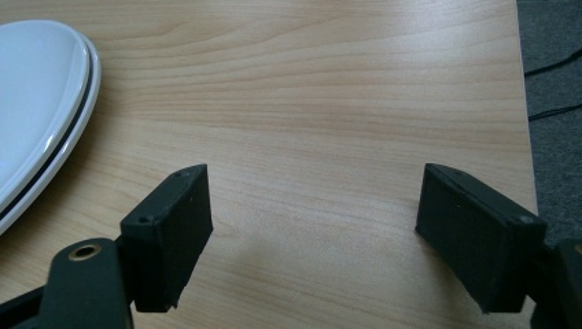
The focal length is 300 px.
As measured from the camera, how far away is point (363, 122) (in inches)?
5.16

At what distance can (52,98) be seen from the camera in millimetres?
175

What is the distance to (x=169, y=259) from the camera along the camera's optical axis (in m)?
0.067

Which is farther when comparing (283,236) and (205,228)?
(283,236)

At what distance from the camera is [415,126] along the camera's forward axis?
124 millimetres

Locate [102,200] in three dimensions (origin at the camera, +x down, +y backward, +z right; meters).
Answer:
(0.018, -0.143, -0.091)

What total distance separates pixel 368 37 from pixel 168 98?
11.6 cm

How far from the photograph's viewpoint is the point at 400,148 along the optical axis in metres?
0.120

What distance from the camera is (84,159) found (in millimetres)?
160

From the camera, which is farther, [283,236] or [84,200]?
[84,200]

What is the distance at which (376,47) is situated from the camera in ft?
0.503

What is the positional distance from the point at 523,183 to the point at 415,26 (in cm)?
9.5

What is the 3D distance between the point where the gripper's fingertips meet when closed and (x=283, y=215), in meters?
0.019

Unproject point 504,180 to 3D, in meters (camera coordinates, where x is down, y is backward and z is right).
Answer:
(0.006, -0.105, 0.076)

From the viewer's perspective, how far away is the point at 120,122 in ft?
0.556

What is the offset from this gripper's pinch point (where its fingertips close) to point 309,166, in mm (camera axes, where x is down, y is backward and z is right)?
(-6, -14, -1)

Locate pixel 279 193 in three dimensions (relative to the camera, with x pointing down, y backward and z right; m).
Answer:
(0.012, -0.123, -0.005)

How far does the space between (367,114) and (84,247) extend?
0.368 feet

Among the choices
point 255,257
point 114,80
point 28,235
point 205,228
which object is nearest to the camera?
point 205,228

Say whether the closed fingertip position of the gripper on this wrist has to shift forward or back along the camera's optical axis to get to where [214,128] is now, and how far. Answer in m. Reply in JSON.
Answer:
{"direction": "forward", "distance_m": 0.038}

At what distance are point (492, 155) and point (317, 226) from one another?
0.070 metres

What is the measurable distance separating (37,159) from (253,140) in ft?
0.309

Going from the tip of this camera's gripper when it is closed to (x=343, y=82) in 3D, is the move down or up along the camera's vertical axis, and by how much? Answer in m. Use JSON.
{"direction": "up", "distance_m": 0.046}

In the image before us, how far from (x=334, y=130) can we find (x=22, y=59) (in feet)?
0.721

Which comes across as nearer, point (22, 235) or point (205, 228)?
point (205, 228)

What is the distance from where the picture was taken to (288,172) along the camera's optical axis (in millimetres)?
127

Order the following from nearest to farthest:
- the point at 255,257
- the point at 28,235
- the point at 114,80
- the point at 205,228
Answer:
the point at 205,228
the point at 255,257
the point at 28,235
the point at 114,80
